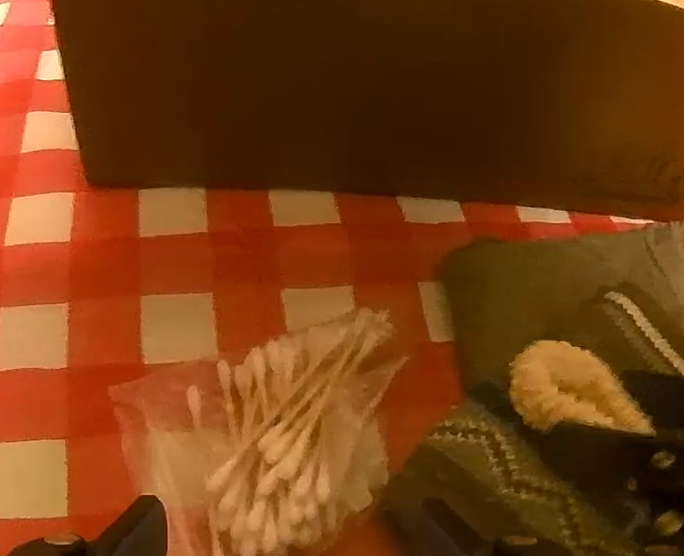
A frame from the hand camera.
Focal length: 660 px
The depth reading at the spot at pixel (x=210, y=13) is 0.20m.
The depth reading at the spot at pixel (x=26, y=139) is 0.27m.
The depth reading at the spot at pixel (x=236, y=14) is 0.20m.
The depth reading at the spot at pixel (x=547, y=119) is 0.25m.
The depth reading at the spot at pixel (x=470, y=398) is 0.22m.
